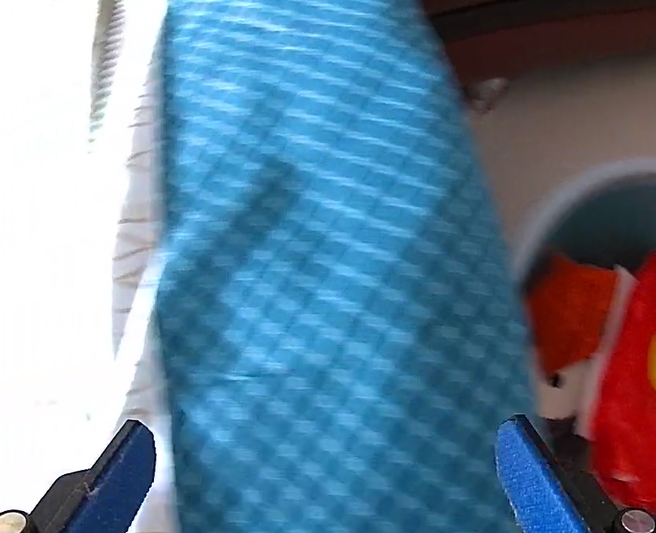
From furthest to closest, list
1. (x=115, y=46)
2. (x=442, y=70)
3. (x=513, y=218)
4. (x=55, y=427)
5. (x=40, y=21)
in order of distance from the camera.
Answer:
(x=513, y=218) → (x=40, y=21) → (x=115, y=46) → (x=442, y=70) → (x=55, y=427)

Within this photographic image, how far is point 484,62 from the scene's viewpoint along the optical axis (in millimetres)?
632

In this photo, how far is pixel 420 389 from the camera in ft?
0.531

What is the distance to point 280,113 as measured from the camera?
0.231 metres

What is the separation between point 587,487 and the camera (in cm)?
7.6

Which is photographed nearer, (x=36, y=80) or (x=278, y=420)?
(x=278, y=420)

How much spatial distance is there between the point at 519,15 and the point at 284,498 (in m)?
0.631

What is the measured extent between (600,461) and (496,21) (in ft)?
1.801

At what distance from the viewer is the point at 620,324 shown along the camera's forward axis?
0.282m

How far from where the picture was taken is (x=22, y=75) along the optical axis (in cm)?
32.8

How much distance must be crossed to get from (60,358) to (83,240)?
0.206ft

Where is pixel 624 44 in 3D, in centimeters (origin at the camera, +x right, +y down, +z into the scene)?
(47.4, -36.5, 61.1)

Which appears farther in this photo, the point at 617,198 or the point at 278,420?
the point at 617,198

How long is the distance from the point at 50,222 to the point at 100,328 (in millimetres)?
93

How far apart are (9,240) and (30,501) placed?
0.160m

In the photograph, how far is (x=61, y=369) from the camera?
8.19 inches

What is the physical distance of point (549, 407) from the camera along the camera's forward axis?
273 mm

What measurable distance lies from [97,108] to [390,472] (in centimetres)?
26.2

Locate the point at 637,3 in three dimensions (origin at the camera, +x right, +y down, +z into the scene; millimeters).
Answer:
(450, -394, 523)

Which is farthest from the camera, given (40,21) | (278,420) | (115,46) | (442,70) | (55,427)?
(40,21)

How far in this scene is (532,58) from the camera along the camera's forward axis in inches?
24.98

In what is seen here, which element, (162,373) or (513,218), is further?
(513,218)

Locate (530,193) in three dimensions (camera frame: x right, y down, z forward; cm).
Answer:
(32.2, -11.9, 71.7)
